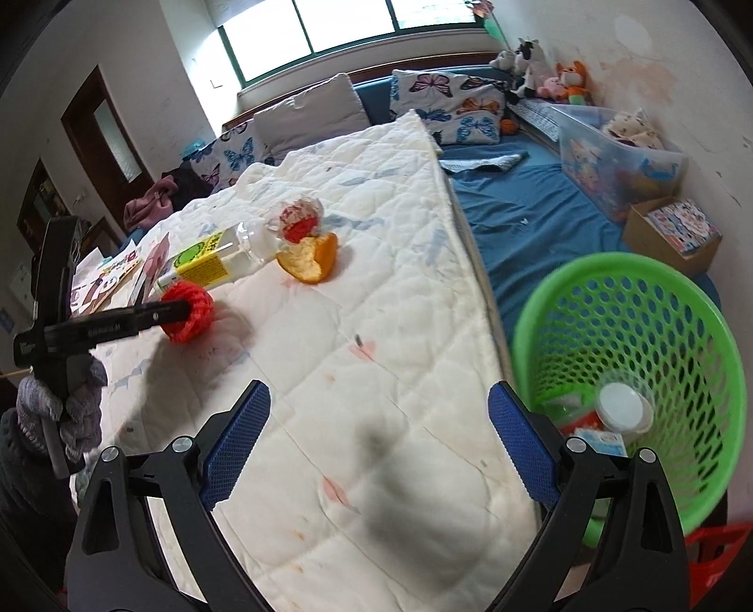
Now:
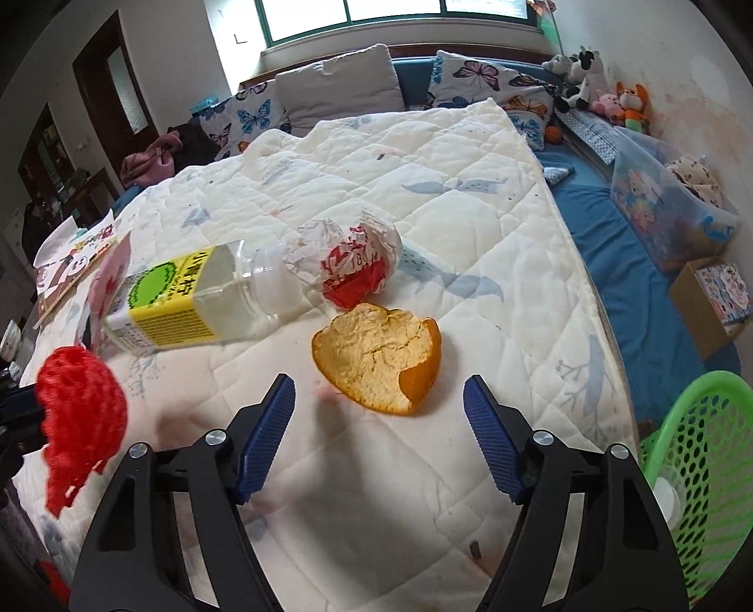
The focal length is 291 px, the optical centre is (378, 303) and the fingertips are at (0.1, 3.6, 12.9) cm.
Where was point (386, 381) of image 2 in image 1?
[311, 264]
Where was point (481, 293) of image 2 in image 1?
[372, 225]
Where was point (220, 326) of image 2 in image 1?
[231, 267]
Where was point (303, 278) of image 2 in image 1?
[273, 229]
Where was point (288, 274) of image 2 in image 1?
[266, 230]
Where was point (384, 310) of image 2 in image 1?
[314, 239]
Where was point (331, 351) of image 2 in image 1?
[288, 261]
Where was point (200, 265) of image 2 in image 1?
[218, 237]
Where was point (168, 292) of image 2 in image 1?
[201, 252]
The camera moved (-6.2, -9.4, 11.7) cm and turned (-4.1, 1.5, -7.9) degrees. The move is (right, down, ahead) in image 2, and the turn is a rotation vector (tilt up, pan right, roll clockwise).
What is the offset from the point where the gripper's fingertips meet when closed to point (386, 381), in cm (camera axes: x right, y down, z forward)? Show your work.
In image 1: (311, 264)
Lens distortion: small
Corrected for the turn = (311, 264) rotated by (4.1, -1.5, 7.9) degrees = (310, 233)
Disparity in y = 233 - 381 = -148 px
Pixels from centre = 233 - 303 = -70 px
Depth = (focal length · move down - pixels from centre · move ahead) / disparity = (291 · (-9.4) - (-70) · 11.7) / (-148) = (-2735.4 - (-819)) / (-148) = -1916.4 / (-148) = 12.9 cm
Right of the camera = (x - centre x) · depth / focal length = (386 - 378) · 12.9 / 291 = 0.4 cm
Down from the camera = (y - centre y) · depth / focal length = (381 - 303) · 12.9 / 291 = 3.5 cm
Offset = (right, down, depth) - fingertips = (0.4, 3.5, 12.9) - (0.1, 3.6, 12.9) = (0.3, -0.1, 0.0) cm
Between the fingers? yes
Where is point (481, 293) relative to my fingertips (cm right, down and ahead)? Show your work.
In image 1: (372, 225)
Lens distortion: small
Corrected for the turn = (372, 225) rotated by (4.1, -1.5, 7.9) degrees = (377, 202)
Disparity in x = 377 - 481 = -104 px
Pixels from centre = 377 - 378 = -1 px
Depth = (focal length · move right - pixels from centre · move ahead) / disparity = (291 · (-6.2) - (-1) · 11.7) / (-104) = (-1804.2 - (-11.7)) / (-104) = -1792.5 / (-104) = 17.2 cm
Right of the camera ≈ 6.4 cm
Down from the camera ≈ -0.7 cm
Offset = (right, down, depth) - fingertips = (6.4, -0.7, 17.2) - (0.1, 3.6, 12.9) = (6.3, -4.3, 4.3) cm
Between the fingers? no
